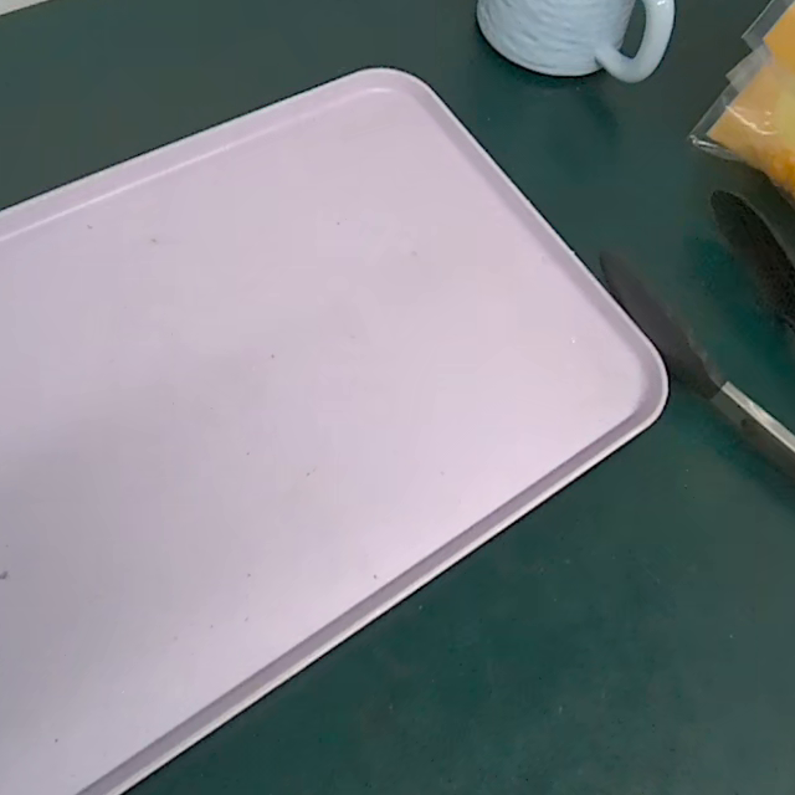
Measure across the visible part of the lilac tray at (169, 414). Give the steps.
True span ≈ 27.3 cm
Edge pixels: (26, 202), (332, 646)
Span in the image = sqrt((332 - 26)^2 + (646 - 202)^2) = 539 px
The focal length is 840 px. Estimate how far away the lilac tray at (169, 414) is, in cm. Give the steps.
Depth = focal length * true span / span in the image = 840 * 27.3 / 539 = 42.5 cm
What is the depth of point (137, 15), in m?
0.546
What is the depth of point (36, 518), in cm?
36.9
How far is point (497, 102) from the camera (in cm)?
54.2
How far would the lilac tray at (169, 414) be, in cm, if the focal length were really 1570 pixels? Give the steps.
Depth = focal length * true span / span in the image = 1570 * 27.3 / 539 = 79.5 cm
